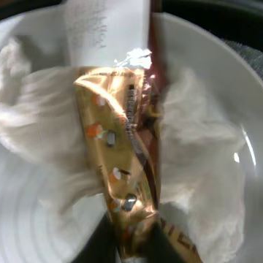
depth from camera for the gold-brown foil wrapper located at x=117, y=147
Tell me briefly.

Maybe 85 mm.

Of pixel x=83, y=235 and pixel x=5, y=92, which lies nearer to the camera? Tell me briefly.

Pretty sure it's pixel x=5, y=92.

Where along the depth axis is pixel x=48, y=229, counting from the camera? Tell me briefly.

Approximately 112 mm.

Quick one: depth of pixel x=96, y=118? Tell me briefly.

87 mm or so.

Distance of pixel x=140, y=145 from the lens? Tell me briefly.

Maybe 85 mm.

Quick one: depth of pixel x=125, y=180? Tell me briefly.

83 mm from the camera.

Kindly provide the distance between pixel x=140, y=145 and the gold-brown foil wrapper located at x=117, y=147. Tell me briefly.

It comes to 8 mm.

